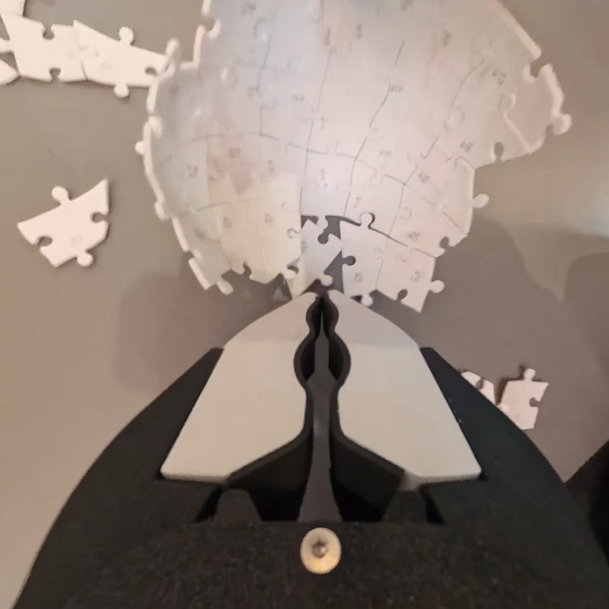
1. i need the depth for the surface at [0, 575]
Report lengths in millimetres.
133 mm
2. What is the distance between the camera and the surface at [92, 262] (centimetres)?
15.7 cm
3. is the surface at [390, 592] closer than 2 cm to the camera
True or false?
False
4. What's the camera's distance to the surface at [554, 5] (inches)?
8.6 in
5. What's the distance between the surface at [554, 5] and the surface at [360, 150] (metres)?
0.205 m
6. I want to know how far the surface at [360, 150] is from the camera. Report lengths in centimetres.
14.9 cm
